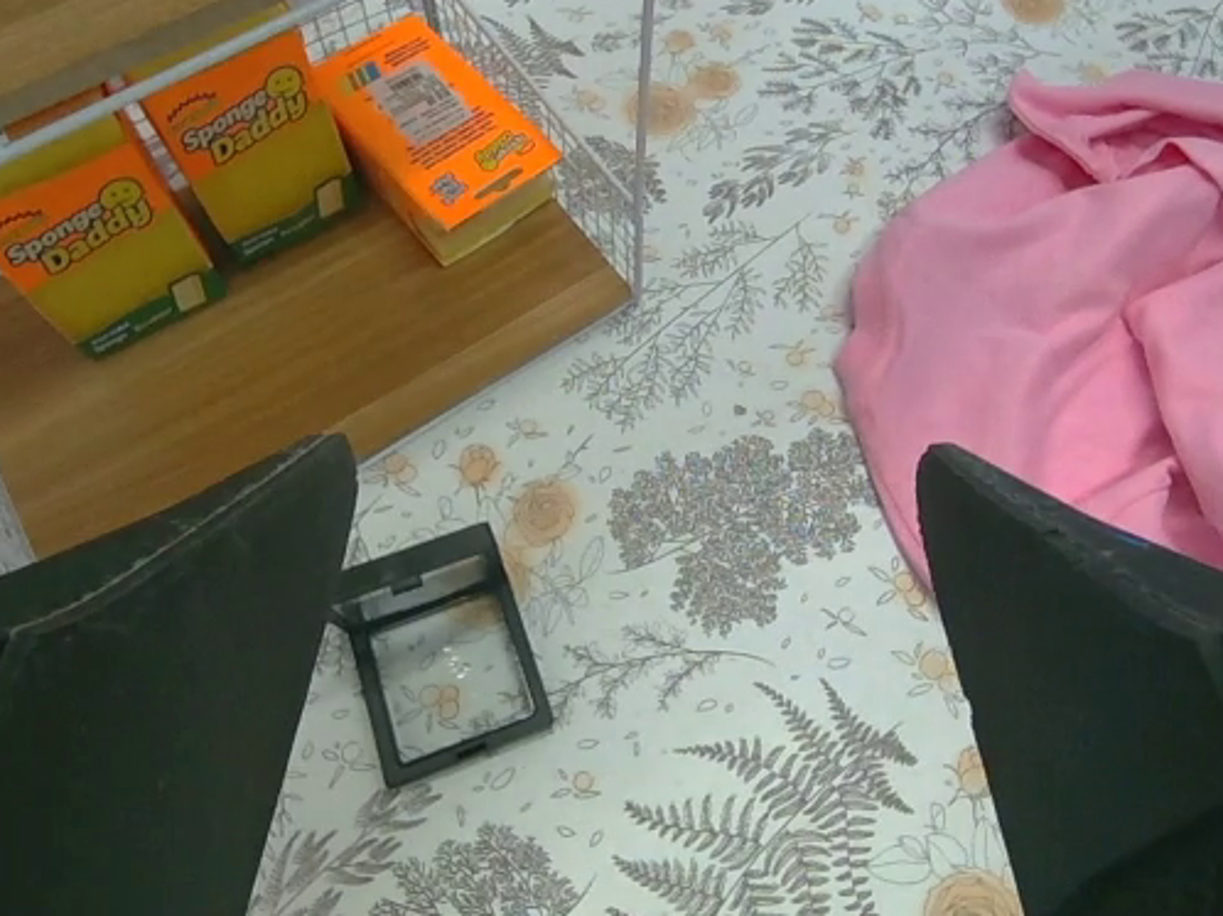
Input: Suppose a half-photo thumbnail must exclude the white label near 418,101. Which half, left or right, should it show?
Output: right
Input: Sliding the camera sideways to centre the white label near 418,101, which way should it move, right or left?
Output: left
